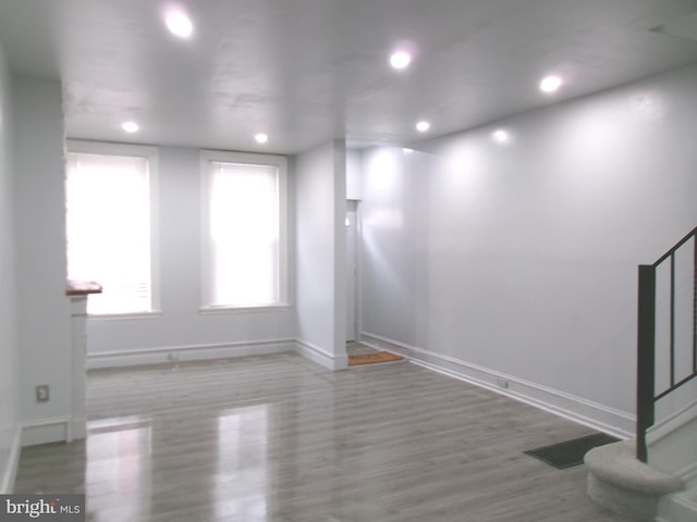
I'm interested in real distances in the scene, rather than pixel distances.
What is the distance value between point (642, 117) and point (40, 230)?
4.56 metres

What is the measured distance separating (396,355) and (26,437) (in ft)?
13.9

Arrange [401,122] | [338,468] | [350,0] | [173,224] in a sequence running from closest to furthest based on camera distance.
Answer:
[350,0] → [338,468] → [401,122] → [173,224]

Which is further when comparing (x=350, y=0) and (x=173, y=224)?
(x=173, y=224)

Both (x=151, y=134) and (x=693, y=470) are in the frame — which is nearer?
(x=693, y=470)

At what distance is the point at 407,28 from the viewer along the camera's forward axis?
2.89 metres

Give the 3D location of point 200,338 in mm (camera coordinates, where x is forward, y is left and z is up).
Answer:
(6715, 1933, -1020)

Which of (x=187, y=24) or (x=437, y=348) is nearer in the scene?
(x=187, y=24)

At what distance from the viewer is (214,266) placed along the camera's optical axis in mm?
6789

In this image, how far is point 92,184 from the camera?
20.0 feet

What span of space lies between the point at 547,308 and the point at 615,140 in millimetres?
1536

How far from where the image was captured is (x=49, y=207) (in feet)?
12.6

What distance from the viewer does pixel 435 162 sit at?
606 centimetres

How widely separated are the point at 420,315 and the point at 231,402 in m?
2.59

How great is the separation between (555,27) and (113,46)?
8.63 ft

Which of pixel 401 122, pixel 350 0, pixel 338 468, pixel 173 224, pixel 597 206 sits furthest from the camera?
pixel 173 224

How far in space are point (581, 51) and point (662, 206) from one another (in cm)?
130

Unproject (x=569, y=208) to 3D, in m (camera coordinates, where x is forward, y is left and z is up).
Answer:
(4.41, -1.90, 0.45)

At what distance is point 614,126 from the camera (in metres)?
4.02

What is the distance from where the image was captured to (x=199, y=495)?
307cm

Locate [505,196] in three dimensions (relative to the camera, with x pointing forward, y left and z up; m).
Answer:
(5.05, -1.55, 0.64)

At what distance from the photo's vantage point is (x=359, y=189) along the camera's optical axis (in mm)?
7637

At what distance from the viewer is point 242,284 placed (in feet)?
22.8
